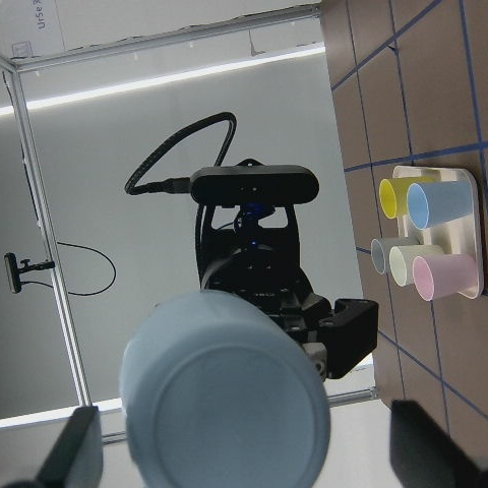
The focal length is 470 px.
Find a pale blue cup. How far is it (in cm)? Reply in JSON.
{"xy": [440, 202], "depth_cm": 73.8}
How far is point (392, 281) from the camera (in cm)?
118.6
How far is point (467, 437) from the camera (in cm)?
93.4
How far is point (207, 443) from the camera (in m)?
0.166
